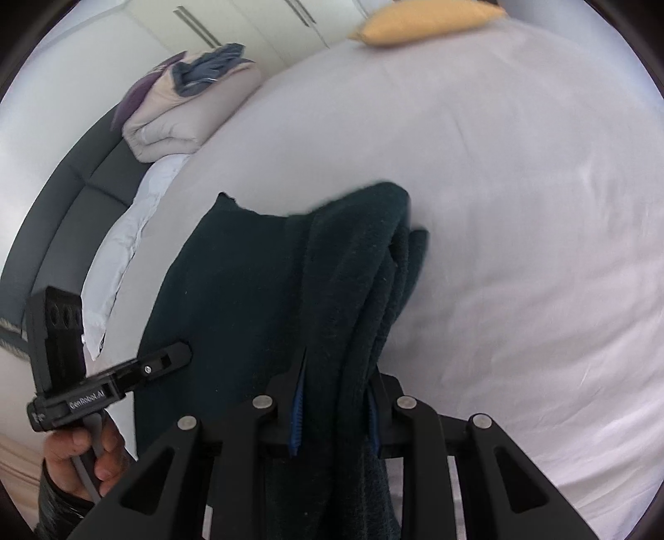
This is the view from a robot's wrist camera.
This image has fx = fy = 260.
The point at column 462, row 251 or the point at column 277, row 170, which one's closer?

the point at column 462, row 251

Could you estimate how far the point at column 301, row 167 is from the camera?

0.340 metres

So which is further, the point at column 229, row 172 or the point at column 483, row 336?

the point at column 229, row 172

